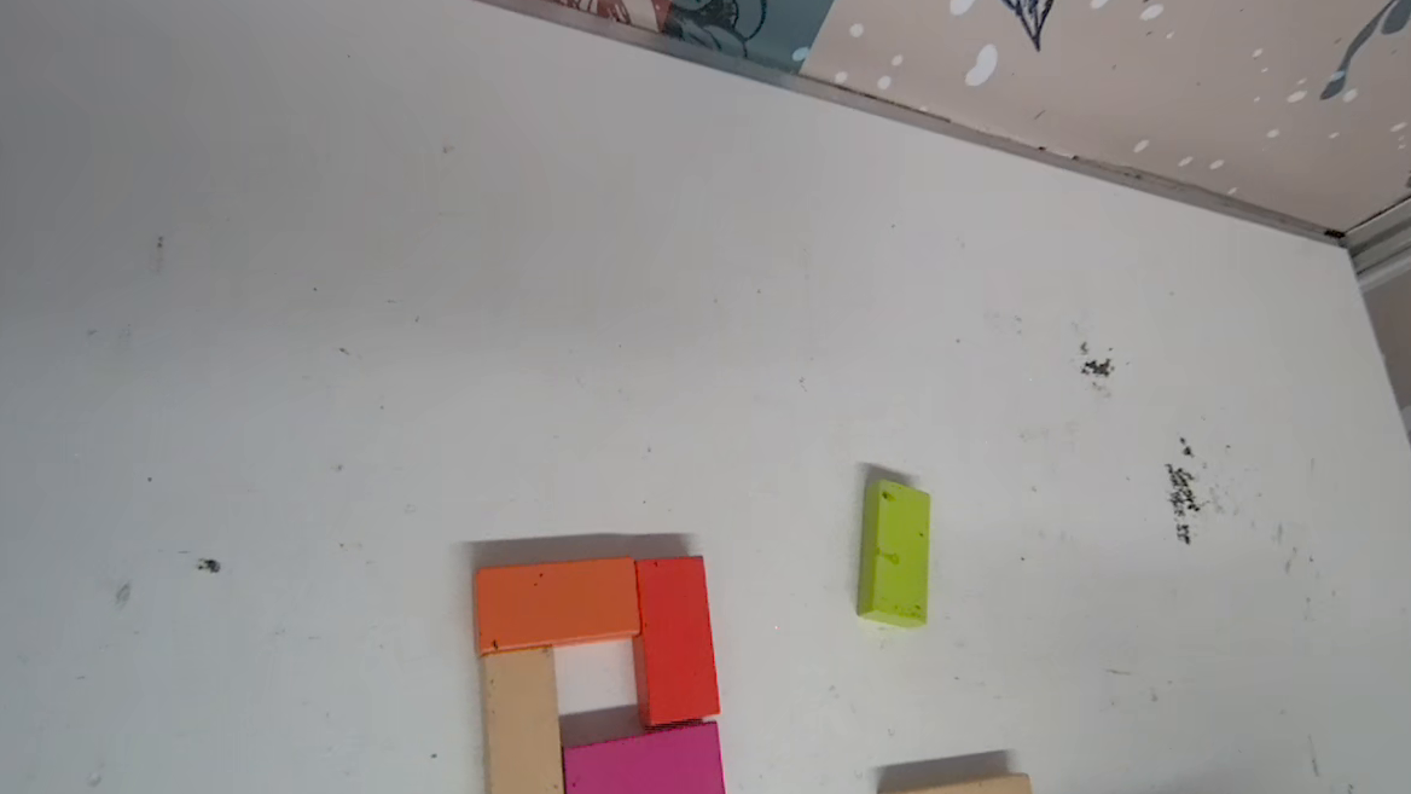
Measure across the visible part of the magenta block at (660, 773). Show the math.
Physical span ≈ 5.8 cm
Edges: (566, 793), (721, 761)
Span in the image = √((721 − 566)² + (793 − 761)²) = 158 px
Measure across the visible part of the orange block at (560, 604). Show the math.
Physical span ≈ 5.9 cm
Edges: (476, 611), (636, 598)
Span in the image = √((636 − 476)² + (611 − 598)²) = 161 px
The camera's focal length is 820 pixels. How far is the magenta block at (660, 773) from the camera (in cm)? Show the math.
Distance from the camera = focal length × physical span ÷ span in the image = 820 × 5.8 ÷ 158 = 30.1 cm
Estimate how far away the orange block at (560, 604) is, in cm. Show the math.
Distance from the camera = focal length × physical span ÷ span in the image = 820 × 5.9 ÷ 161 = 30.0 cm
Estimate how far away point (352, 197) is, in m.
0.337
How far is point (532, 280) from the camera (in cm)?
36.1
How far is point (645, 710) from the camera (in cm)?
31.8
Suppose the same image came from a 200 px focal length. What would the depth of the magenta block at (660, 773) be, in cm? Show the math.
Distance from the camera = focal length × physical span ÷ span in the image = 200 × 5.8 ÷ 158 = 7.3 cm
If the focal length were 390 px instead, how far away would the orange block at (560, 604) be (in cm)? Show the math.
Distance from the camera = focal length × physical span ÷ span in the image = 390 × 5.9 ÷ 161 = 14.3 cm
